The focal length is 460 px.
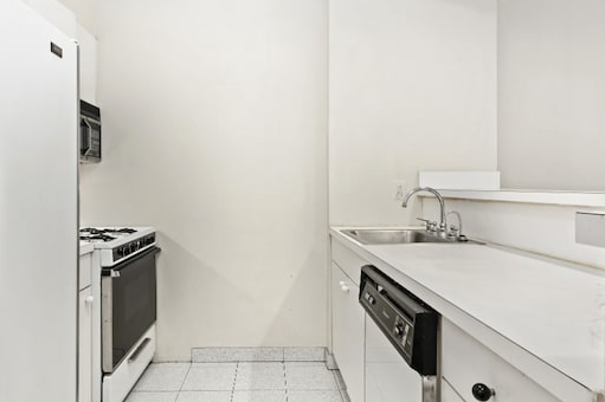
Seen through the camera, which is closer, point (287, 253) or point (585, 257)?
point (585, 257)

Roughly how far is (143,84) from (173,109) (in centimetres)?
26

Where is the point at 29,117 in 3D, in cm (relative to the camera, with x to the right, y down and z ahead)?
(-83, -25, 133)

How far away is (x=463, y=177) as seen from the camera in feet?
9.59

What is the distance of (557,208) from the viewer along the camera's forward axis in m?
1.78

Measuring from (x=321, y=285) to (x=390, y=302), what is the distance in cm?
170

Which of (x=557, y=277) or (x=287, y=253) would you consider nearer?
(x=557, y=277)

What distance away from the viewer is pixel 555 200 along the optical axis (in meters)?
1.76

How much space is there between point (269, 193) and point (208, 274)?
69 cm

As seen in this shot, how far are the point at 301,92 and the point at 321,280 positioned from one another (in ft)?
4.20

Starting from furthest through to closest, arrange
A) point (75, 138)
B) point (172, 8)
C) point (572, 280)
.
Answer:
point (172, 8), point (75, 138), point (572, 280)

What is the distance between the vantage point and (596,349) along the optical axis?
75 centimetres

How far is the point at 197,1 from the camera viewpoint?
3.00 metres

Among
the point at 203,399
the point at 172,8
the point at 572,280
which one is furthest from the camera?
the point at 172,8

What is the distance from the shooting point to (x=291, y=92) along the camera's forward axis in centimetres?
306

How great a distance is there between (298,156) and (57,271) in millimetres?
1828

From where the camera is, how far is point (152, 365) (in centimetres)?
298

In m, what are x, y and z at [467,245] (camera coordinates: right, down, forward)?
(0.75, 0.20, 2.15)

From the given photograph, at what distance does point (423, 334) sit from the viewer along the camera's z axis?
3.81 feet

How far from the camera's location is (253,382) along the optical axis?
2.75 metres

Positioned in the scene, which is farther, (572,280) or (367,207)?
(367,207)

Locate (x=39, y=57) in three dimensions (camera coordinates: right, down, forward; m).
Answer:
(-0.83, -0.46, 1.39)

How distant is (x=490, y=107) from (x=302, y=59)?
1275 millimetres
